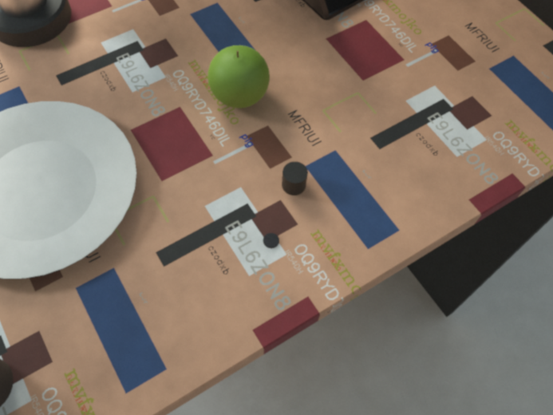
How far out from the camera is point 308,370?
1.521 metres

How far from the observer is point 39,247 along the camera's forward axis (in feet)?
2.115

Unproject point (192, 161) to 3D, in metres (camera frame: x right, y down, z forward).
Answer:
(-0.108, -0.059, 0.713)

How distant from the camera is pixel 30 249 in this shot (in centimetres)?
64.3

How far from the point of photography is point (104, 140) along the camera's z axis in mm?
709

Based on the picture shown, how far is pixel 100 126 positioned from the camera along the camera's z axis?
2.348 feet

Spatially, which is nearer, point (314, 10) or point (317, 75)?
point (317, 75)

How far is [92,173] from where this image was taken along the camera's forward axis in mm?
697

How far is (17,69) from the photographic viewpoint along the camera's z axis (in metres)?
0.776

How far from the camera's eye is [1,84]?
763 millimetres

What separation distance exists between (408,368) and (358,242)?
0.987 m

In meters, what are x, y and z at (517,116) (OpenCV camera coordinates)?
(0.326, -0.123, 0.760)

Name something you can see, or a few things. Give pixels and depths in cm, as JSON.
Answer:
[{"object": "coin", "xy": [270, 240], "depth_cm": 66.3}, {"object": "plate", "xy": [36, 189], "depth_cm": 68.4}, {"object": "cap", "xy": [294, 178], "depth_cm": 67.0}]

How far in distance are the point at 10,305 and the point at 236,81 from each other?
1.221 ft

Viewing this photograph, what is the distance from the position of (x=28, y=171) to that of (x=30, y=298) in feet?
0.555

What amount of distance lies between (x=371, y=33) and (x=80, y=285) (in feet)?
1.768
